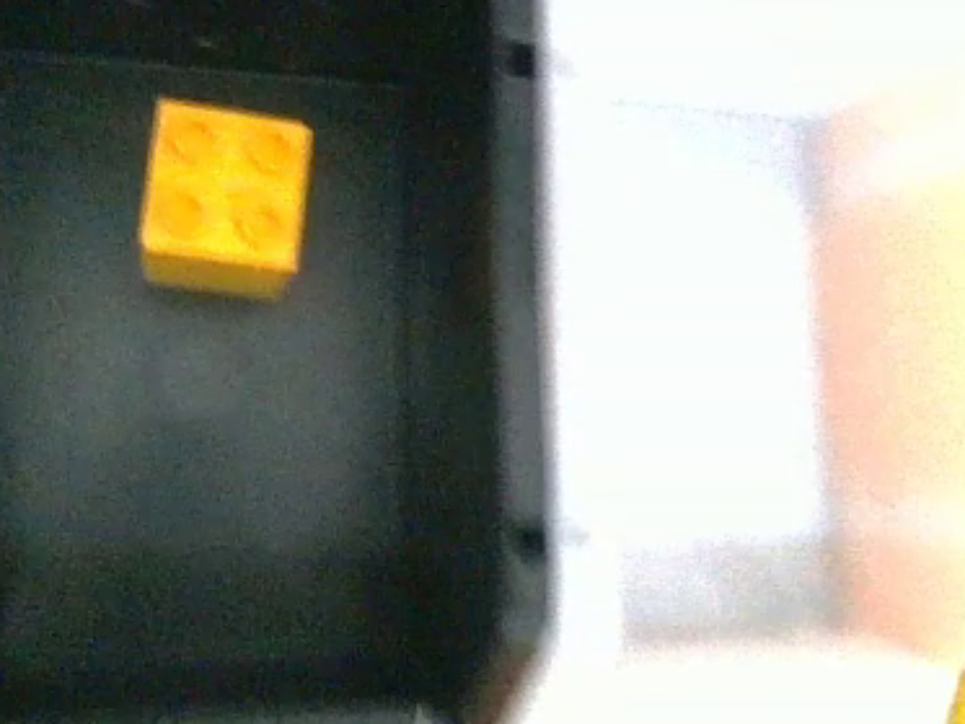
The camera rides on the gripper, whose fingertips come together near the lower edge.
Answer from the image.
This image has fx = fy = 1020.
> Quick one: lateral offset from the jaws to the orange-yellow brick at (221,231)? Reply in plain English.
The side-to-side move that centers the gripper on the orange-yellow brick at (221,231) is 4.6 cm left.
> How far in the gripper's pointing direction does the orange-yellow brick at (221,231) lie beyond the fingertips? Reply in plain English.
Only counting the approach direction, the orange-yellow brick at (221,231) is forward of the fingertip plane by 13.0 cm.
